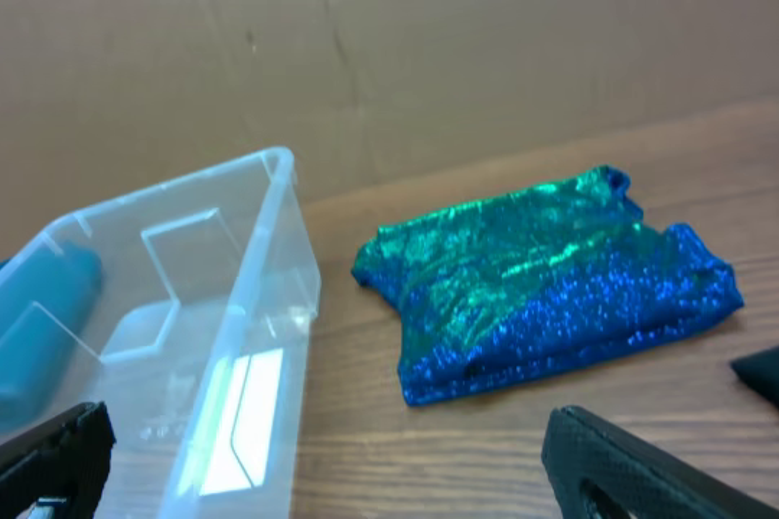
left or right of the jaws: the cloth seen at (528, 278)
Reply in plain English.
To bring the tool in line with the cloth seen at (528, 278), nudge it right.
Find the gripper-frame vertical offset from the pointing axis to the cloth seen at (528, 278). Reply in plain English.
In the tool frame, the vertical correction needed to align with the cloth seen at (528, 278) is 7.1 centimetres down.
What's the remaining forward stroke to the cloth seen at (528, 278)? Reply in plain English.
The axial distance from the jaws to the cloth seen at (528, 278) is 20.6 centimetres.
